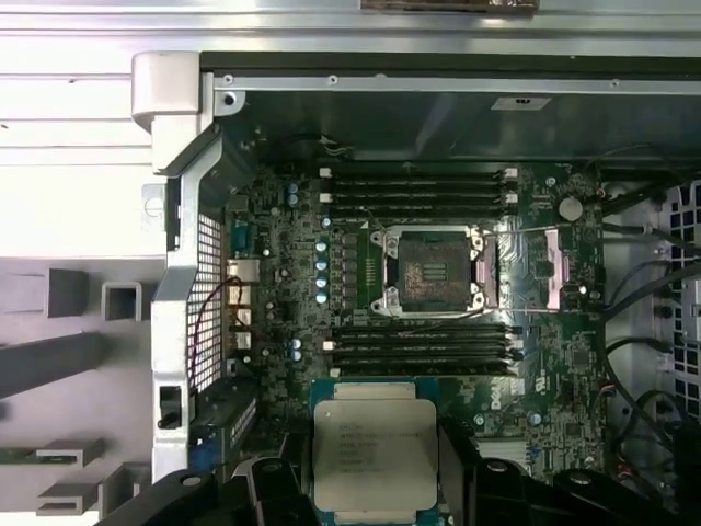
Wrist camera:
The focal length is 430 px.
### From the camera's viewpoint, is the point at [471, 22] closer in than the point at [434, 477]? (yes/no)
No

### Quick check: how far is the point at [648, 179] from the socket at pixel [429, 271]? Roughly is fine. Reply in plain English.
About 21 centimetres.

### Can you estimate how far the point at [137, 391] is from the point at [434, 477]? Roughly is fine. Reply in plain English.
Roughly 30 centimetres.

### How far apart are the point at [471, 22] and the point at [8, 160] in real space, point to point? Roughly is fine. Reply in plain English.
Around 43 centimetres.

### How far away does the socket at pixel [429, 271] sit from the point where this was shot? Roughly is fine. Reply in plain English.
Looks like 35 centimetres.

